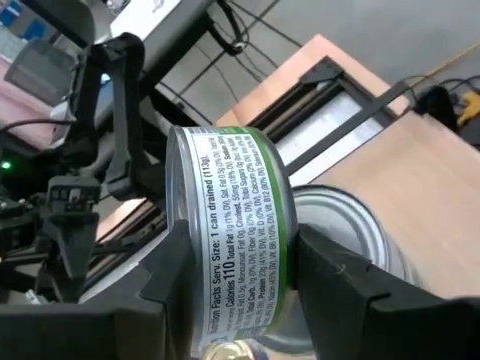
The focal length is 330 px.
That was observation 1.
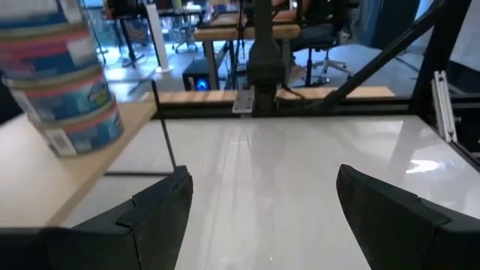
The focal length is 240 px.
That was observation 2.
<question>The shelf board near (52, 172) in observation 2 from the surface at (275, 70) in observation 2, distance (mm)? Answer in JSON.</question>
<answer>{"answer_mm": 451}</answer>
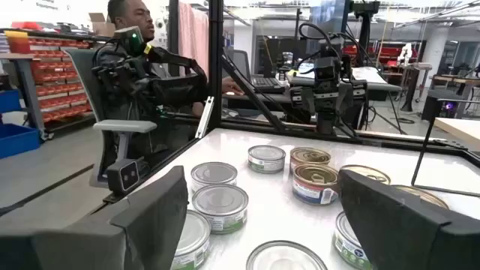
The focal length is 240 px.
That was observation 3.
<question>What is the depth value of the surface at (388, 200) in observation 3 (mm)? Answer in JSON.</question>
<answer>{"answer_mm": 77}</answer>
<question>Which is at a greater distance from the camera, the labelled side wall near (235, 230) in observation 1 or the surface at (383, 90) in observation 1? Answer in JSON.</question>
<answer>{"answer": "surface at (383, 90) in observation 1"}</answer>
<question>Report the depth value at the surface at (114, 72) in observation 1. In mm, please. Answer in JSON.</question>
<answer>{"answer_mm": 554}</answer>
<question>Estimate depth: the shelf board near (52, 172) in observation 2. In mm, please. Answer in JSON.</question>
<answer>{"answer_mm": 242}</answer>
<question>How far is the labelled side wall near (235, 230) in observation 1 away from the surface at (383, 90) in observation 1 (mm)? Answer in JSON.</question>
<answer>{"answer_mm": 463}</answer>
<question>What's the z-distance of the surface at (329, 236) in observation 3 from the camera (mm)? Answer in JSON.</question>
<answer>{"answer_mm": 345}</answer>
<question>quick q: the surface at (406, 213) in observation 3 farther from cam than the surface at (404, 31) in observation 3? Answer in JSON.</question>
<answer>{"answer": false}</answer>
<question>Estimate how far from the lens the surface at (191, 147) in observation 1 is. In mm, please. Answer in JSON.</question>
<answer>{"answer_mm": 106}</answer>
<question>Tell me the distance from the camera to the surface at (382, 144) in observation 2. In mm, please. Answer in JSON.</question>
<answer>{"answer_mm": 482}</answer>
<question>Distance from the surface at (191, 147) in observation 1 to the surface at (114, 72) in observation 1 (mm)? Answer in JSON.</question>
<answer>{"answer_mm": 525}</answer>
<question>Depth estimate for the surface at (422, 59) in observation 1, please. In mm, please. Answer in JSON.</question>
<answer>{"answer_mm": 1411}</answer>
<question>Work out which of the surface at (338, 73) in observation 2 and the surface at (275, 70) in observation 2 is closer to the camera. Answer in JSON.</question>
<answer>{"answer": "surface at (275, 70) in observation 2"}</answer>
